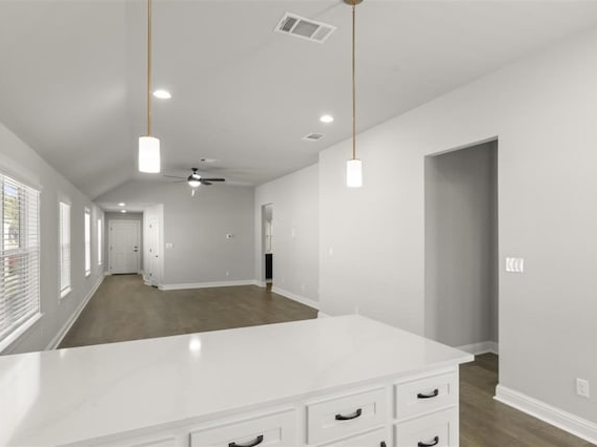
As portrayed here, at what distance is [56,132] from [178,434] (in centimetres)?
334

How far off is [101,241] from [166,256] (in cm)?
387

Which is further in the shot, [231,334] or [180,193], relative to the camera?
[180,193]

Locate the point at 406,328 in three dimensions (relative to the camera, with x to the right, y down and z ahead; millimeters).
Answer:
(1227, 1200, 4268)

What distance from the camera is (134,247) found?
48.0ft

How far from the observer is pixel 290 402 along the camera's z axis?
54.9 inches

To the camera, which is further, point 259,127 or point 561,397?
point 259,127

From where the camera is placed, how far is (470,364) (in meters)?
4.02

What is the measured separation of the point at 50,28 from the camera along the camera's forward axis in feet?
6.60

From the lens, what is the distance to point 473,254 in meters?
4.38

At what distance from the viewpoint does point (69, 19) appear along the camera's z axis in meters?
2.01

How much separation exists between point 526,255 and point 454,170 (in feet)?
5.12

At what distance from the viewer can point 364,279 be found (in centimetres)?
506

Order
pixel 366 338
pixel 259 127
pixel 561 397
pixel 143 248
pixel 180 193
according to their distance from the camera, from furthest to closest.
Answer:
pixel 143 248, pixel 180 193, pixel 259 127, pixel 561 397, pixel 366 338

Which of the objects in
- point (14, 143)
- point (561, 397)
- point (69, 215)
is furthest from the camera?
point (69, 215)

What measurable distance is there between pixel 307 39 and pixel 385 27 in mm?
540

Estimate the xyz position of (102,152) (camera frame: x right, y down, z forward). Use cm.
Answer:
(-266, -97, 523)

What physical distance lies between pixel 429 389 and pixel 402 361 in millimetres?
180

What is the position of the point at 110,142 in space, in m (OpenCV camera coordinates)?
(-2.40, -1.05, 4.93)

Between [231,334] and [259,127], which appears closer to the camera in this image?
[231,334]

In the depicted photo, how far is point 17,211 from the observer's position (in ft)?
11.5

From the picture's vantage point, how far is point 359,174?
7.73 feet

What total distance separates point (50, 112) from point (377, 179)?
3.46m
